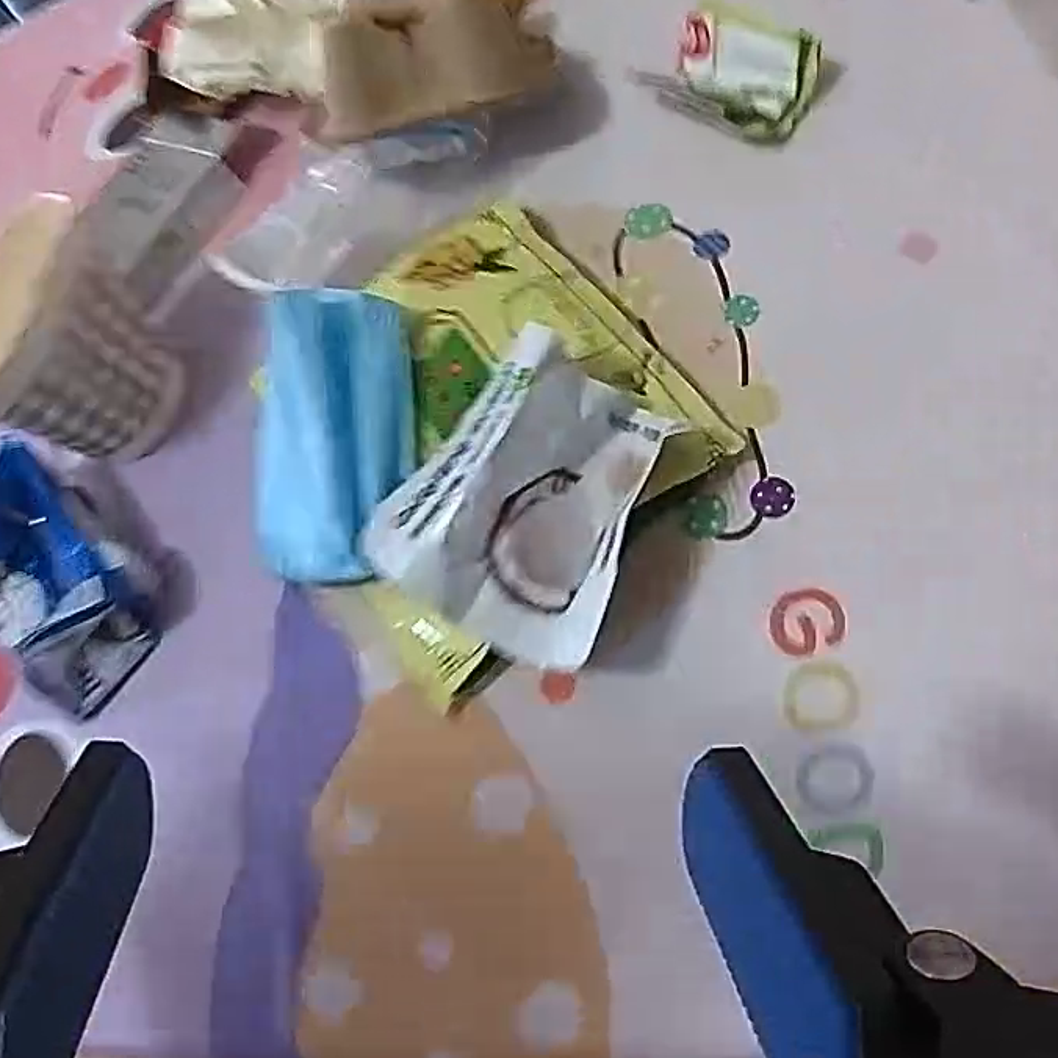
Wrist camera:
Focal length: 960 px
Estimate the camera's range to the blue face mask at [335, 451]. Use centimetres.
27.8 cm
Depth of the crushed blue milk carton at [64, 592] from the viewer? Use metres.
0.322 m
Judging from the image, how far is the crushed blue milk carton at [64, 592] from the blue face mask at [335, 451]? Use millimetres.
118 mm
